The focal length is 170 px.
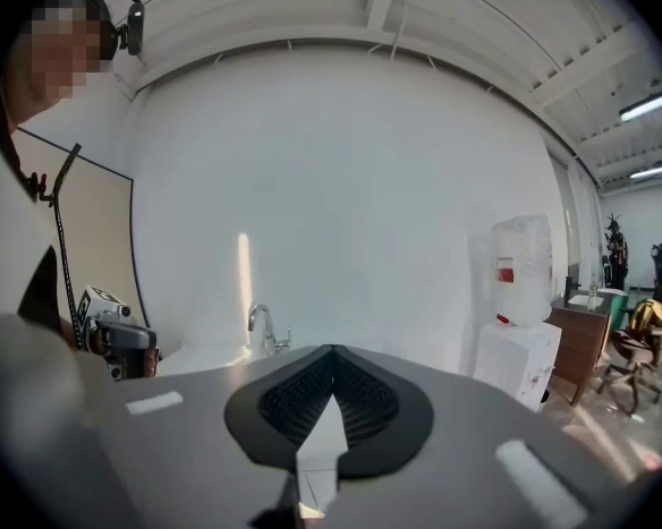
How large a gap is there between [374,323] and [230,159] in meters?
1.087

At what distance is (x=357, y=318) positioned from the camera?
2.502 feet

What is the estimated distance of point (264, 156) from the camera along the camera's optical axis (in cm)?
73.7

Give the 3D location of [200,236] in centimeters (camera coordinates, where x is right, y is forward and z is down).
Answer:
(-64.1, 72.3, -13.7)

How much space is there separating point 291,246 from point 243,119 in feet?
2.603

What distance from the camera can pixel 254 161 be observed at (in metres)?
0.735

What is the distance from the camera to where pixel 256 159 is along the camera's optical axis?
0.735 m

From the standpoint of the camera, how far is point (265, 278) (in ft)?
2.434

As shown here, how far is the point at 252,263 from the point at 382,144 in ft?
2.900

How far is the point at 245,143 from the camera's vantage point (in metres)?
0.730

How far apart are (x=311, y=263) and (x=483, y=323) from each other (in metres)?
1.072

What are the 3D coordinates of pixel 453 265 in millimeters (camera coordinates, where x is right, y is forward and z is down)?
(649, 788, 8)

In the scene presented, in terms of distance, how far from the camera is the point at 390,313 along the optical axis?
2.528ft

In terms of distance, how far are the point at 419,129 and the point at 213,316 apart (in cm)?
151.1

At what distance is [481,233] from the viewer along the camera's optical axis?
0.801 m

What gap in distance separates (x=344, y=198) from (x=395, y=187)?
26.7 cm

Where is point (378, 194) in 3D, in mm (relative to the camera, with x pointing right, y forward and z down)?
(224, 767, -337)

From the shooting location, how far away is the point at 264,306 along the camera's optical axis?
73.9 cm
